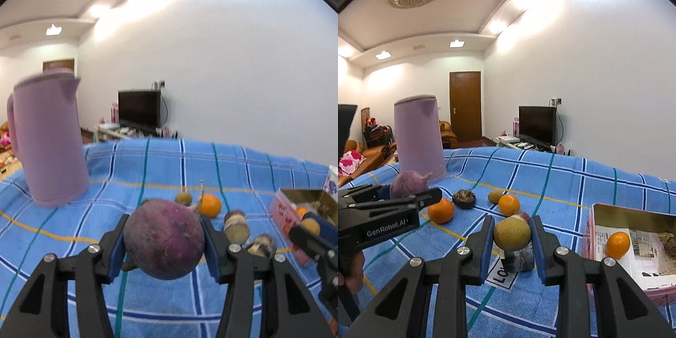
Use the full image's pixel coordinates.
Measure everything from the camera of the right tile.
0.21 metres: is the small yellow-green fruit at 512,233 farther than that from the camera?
Nope.
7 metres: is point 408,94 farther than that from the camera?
Nope.
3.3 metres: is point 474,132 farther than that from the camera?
Yep.
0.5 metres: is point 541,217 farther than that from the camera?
Nope.
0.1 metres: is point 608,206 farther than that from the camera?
Yep.
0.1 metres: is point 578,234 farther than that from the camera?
Yep.
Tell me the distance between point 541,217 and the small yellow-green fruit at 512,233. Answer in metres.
0.176 metres.
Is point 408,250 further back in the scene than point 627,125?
Nope.
